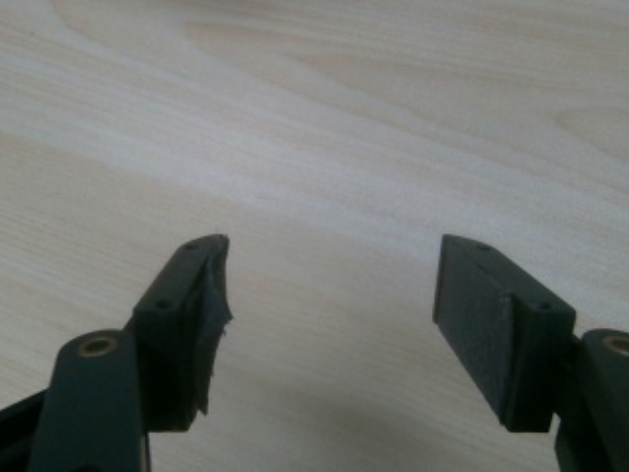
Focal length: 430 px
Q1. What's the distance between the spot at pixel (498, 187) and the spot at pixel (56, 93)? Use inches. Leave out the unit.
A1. 7.1

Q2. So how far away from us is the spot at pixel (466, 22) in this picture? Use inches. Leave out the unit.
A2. 6.3

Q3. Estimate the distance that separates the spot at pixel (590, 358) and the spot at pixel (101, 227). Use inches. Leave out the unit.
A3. 6.2

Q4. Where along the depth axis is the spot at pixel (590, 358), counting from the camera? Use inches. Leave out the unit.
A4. 2.6

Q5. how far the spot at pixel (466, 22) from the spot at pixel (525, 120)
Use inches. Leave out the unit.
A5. 1.7

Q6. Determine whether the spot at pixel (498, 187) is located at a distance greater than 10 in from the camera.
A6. no

